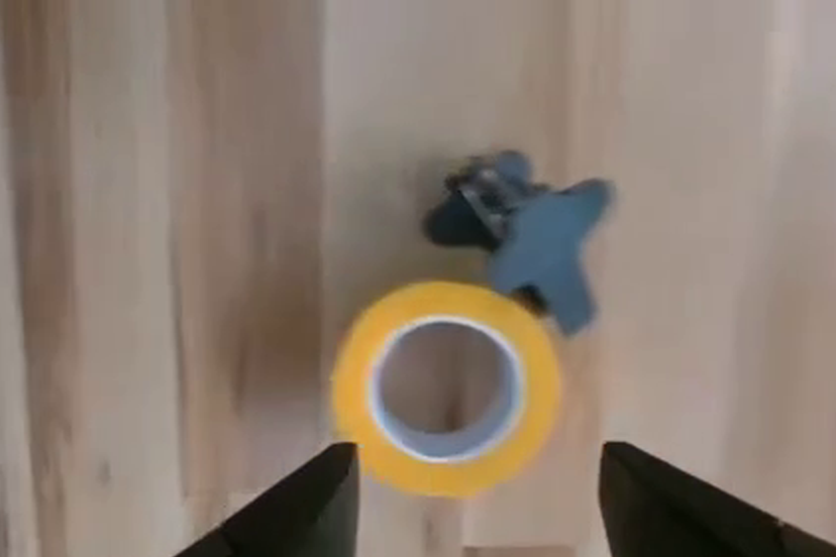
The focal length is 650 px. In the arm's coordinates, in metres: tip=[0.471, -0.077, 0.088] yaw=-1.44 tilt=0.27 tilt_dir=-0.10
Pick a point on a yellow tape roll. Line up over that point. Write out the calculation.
Yellow tape roll: at (448, 468)
Where the gripper would land: (447, 389)
Gap right in the image ≈ -0.001 m
Gap up in the image ≈ -0.018 m
Image right, in the arm's axes = (cos(yaw), sin(yaw)) = (cos(-1.44), sin(-1.44)) = (0.130, -0.991)
Image up, in the arm's axes = (-sin(yaw), cos(yaw)) = (0.991, 0.130)
Move = gap right × image right + gap up × image up = -0.001 × (0.130, -0.991) + (-0.018) × (0.991, 0.130) = (-0.018, -0.001) m
Goal = tip + move = (0.471, -0.077) + (-0.018, -0.001) = (0.453, -0.078) m
Distance to move = √((-0.018)² + (-0.001)²) = 0.018 m
Already lined up (within 0.02 m)? 0.018 < 0.02, so yes
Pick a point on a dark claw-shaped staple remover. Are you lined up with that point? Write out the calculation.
Dark claw-shaped staple remover: at (533, 242)
Where the gripper would land: (447, 389)
Gap right in the image ≈ 0.017 m
Gap up in the image ≈ 0.042 m
Image right, in the arm's axes = (cos(yaw), sin(yaw)) = (cos(-1.44), sin(-1.44)) = (0.130, -0.991)
Image up, in the arm's axes = (-sin(yaw), cos(yaw)) = (0.991, 0.130)
Move = gap right × image right + gap up × image up = 0.017 × (0.130, -0.991) + 0.042 × (0.991, 0.130) = (0.044, -0.011) m
Goal = tip + move = (0.471, -0.077) + (0.044, -0.011) = (0.515, -0.088) m
Distance to move = √(0.044² + (-0.011)²) = 0.045 m
Lined up (within 0.02 m)? 0.045 ≥ 0.02, so no
